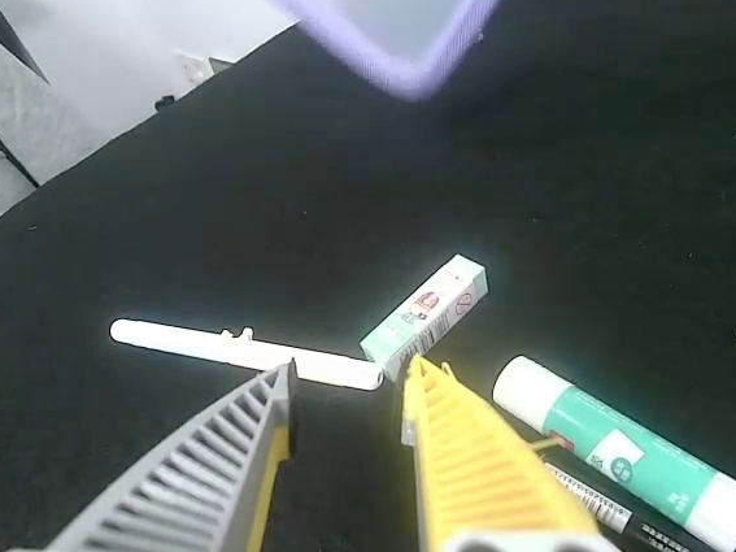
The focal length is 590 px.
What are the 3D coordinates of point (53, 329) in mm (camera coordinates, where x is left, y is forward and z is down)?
(180, 335, 30)

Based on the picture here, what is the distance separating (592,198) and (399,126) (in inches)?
5.50

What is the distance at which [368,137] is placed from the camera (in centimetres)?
38.5

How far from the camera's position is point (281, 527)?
21.9 centimetres

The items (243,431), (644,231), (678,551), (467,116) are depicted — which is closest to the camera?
(243,431)

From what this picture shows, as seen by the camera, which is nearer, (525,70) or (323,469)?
(323,469)

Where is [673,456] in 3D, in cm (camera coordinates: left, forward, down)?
(-9.3, 18.2, 5.5)

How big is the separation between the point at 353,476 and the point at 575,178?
0.187 metres

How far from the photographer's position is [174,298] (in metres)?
0.325

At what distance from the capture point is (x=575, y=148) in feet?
1.061

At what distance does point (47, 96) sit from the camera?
503mm

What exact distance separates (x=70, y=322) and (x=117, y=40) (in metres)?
1.197

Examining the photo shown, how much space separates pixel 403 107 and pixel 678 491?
29.2cm

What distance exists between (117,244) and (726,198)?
0.339 metres

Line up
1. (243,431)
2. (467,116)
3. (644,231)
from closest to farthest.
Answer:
(243,431) → (644,231) → (467,116)

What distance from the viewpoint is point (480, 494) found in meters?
0.091

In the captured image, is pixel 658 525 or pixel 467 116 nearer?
pixel 658 525

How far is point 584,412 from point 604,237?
0.340 feet

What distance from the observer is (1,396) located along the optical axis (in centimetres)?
30.7

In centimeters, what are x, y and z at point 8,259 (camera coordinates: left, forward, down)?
(24.2, 39.4, -1.1)

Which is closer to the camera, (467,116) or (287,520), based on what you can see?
(287,520)

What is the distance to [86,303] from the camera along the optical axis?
0.343 m

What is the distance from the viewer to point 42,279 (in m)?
0.371
